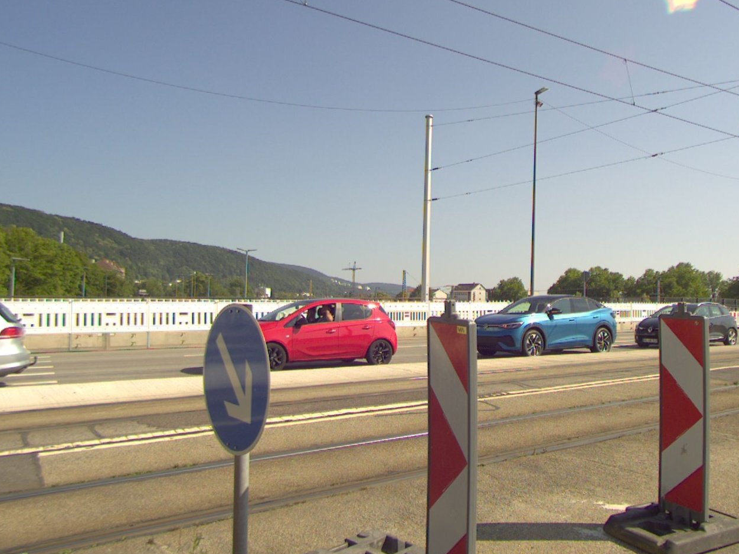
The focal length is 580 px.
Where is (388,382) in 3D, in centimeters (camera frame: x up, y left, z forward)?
(-154, -30, 887)

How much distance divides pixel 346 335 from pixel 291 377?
3.21 meters

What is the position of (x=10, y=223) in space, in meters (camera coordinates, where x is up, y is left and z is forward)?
(5.79, 40.71, 67.06)

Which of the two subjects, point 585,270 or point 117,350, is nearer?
point 117,350

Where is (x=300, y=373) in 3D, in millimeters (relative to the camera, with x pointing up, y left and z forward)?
(-1534, 1141, 9652)

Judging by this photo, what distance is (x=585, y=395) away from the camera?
7.62m

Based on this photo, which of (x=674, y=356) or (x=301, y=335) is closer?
(x=674, y=356)

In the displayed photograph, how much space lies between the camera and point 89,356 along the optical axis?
47.0 ft

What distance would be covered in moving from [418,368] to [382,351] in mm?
2429

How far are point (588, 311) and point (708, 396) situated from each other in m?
8.49

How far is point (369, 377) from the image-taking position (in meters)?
9.17

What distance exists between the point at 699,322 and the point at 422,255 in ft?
78.8

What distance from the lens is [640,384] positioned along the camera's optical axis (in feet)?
27.8

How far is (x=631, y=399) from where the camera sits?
7.34 meters

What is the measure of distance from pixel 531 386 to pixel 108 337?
13946mm

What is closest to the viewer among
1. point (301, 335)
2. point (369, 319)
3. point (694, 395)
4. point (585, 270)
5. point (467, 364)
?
point (694, 395)

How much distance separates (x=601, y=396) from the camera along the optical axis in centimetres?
758

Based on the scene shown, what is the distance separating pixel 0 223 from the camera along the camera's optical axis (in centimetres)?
6595

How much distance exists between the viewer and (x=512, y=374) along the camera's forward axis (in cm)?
959

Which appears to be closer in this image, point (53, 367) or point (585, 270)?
point (53, 367)

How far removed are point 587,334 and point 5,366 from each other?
13397mm

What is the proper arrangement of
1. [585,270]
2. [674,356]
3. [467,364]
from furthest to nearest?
[585,270]
[467,364]
[674,356]

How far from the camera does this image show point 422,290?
88.6ft
